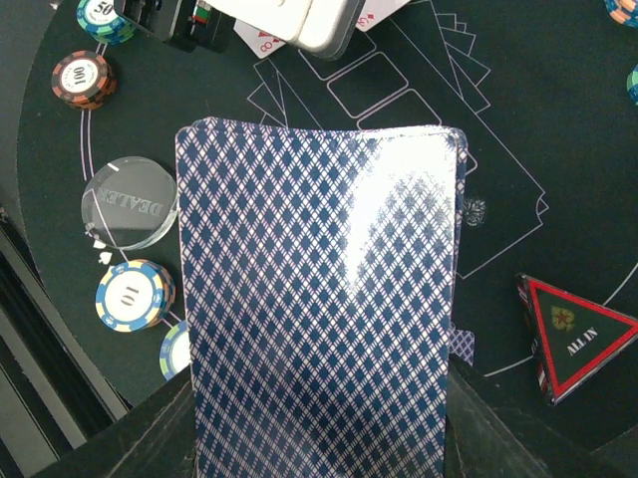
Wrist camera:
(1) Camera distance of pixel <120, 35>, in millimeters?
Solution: 275
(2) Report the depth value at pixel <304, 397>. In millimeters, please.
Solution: 81
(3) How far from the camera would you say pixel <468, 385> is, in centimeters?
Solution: 7.1
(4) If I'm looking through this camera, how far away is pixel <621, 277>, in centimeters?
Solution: 21.6
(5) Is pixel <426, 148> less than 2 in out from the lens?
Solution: no
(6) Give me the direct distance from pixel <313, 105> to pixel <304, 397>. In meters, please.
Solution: 0.215
